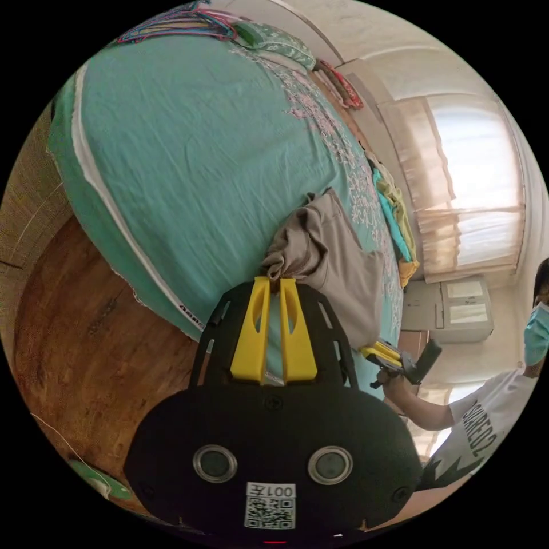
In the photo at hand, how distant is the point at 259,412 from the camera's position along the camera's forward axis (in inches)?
1.69

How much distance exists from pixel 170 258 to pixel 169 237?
0.056ft

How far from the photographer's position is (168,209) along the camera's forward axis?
0.344 feet

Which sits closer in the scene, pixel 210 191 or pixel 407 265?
pixel 210 191

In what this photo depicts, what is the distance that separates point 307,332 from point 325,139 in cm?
53.5

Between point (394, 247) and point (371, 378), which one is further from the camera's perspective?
point (394, 247)

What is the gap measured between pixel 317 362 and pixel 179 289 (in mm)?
108

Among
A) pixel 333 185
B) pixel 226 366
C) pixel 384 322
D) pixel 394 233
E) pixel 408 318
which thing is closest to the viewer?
pixel 226 366

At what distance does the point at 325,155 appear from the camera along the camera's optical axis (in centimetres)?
34.0

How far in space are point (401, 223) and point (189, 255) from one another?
1.12 m

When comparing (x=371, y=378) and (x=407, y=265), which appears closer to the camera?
(x=371, y=378)

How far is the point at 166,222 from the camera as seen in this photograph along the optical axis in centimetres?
10.4

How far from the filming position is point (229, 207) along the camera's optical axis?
0.15 m

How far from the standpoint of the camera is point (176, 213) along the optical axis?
0.362ft

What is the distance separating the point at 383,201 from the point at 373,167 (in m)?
0.29

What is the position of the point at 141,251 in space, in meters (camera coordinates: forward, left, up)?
(0.092, 0.099, 0.019)

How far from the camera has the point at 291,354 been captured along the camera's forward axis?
6.9 cm

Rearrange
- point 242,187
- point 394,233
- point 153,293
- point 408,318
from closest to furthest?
point 153,293
point 242,187
point 394,233
point 408,318

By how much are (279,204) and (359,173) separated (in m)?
0.59

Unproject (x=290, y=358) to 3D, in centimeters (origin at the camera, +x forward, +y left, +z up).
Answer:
(6.7, -0.6, -3.6)

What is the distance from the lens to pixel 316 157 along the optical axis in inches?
11.90

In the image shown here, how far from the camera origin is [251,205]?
16.5 centimetres

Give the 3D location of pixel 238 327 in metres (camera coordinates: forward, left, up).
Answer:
(0.080, 0.020, -0.026)
